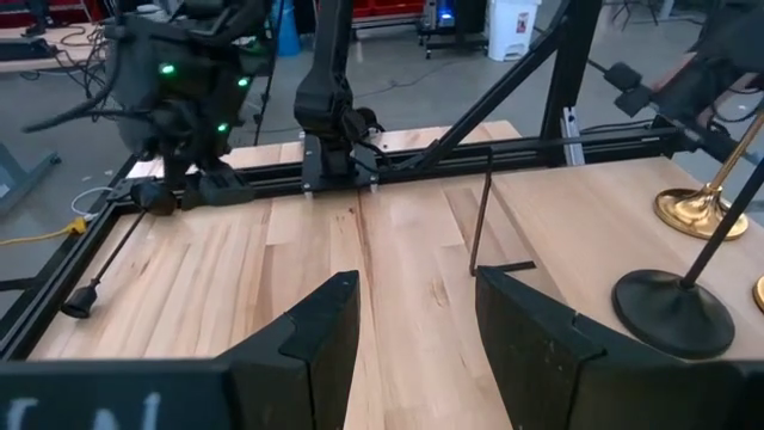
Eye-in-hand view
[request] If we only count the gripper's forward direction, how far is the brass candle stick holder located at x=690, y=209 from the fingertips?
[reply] Approx. 9 inches
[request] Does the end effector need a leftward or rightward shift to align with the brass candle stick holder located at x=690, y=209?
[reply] Right
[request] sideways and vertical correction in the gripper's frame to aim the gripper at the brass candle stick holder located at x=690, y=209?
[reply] 10 inches to the right; 2 inches down
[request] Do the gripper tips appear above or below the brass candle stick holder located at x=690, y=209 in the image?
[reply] Below
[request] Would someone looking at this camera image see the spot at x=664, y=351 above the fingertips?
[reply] No
